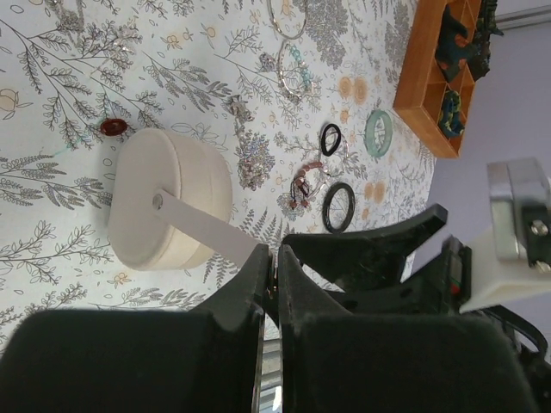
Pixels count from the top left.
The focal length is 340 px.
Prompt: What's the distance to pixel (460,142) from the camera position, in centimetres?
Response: 73.9cm.

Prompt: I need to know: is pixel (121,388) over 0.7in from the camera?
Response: Yes.

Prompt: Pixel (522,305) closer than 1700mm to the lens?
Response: Yes.

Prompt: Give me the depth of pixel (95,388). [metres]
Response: 0.030m.

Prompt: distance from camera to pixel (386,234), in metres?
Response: 0.236m.

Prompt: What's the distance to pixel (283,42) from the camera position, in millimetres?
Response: 369mm.

